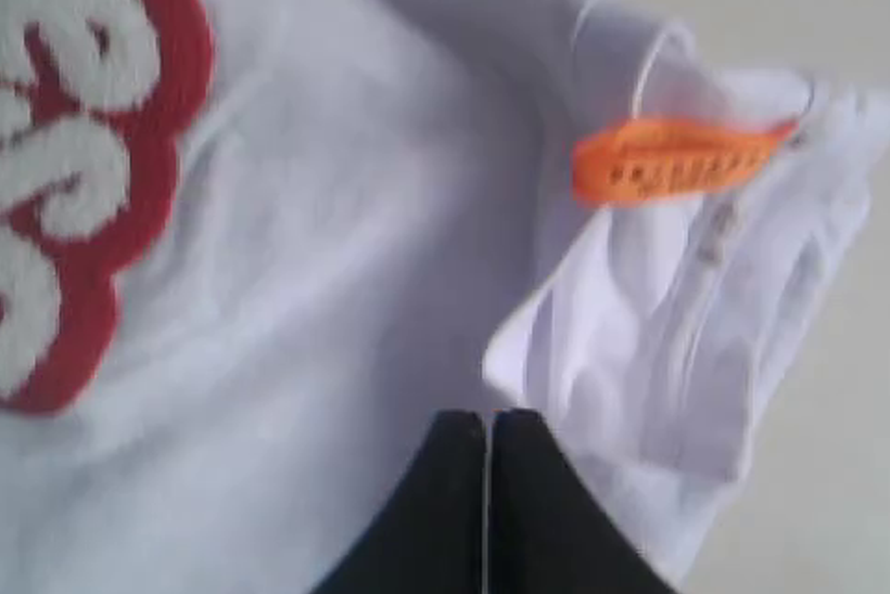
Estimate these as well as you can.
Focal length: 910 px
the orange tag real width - 1.5 cm
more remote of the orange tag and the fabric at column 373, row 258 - the fabric
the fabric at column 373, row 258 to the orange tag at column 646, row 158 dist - 8.1 cm
